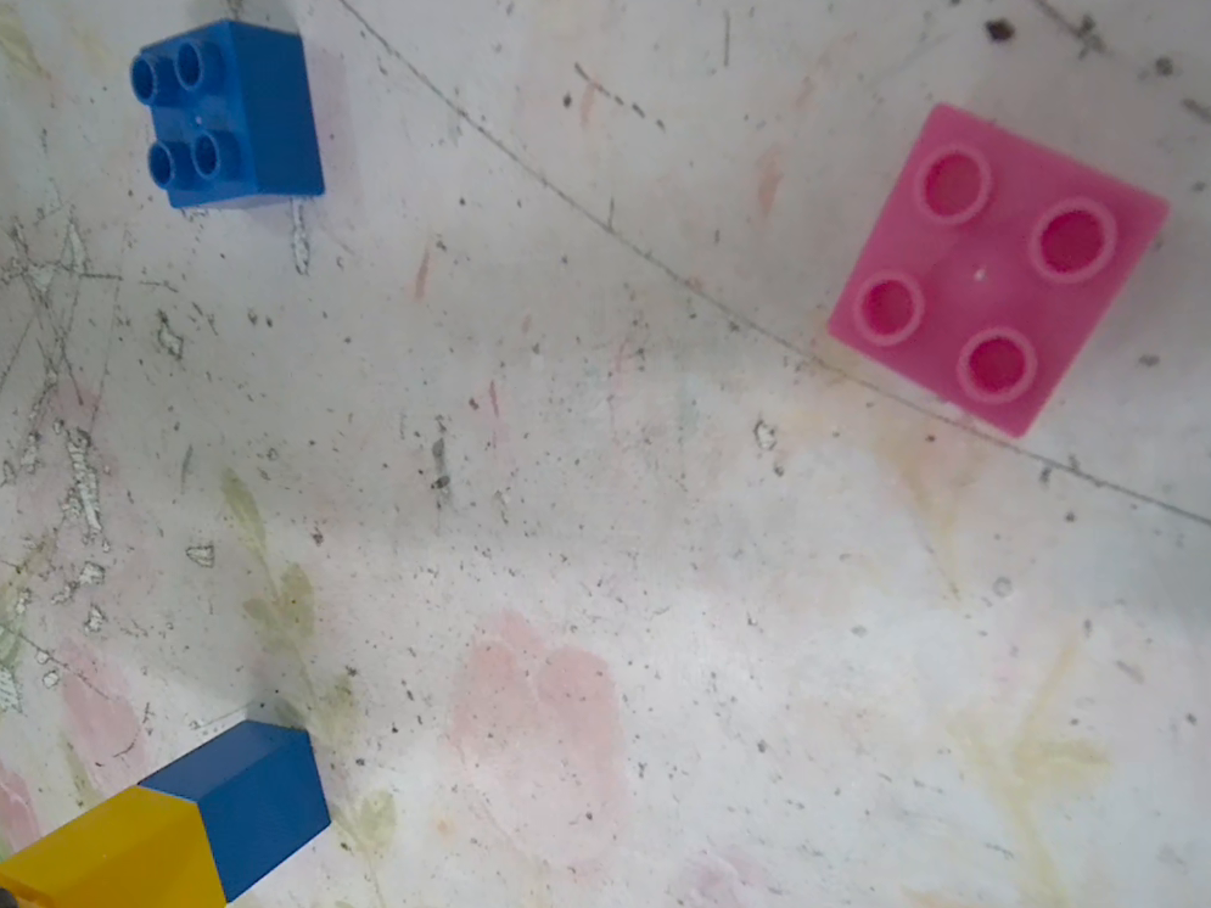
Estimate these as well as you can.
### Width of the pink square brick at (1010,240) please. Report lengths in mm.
Something like 31 mm.

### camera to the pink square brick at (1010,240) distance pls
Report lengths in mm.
Its depth is about 109 mm.

